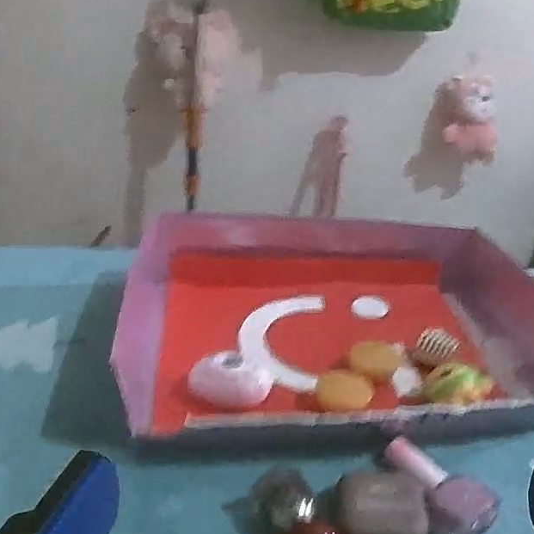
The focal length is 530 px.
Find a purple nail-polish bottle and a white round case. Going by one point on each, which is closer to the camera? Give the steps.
Purple nail-polish bottle: pixel (446, 487), depth: about 27.8 cm
White round case: pixel (227, 375), depth: about 32.4 cm
Compare the depths: 27.8 < 32.4
Answer: purple nail-polish bottle
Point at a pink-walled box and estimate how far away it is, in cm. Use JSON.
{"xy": [532, 297], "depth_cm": 42.0}
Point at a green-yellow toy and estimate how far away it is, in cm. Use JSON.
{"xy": [457, 383], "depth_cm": 33.4}
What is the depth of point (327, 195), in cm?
141.7
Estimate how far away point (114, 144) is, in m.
1.245
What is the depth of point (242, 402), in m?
0.322
